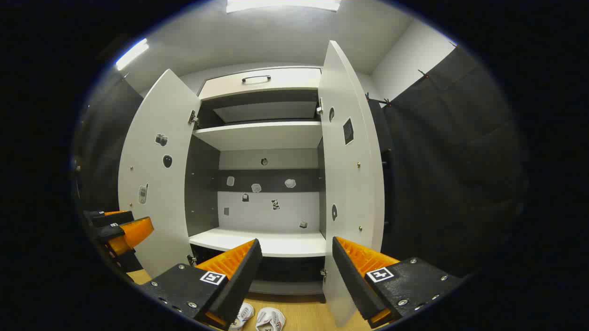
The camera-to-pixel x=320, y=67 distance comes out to 53.2 centimetres.
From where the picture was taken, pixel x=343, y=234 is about 24.6 centimetres away.
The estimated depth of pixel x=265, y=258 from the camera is 60.1 centimetres.
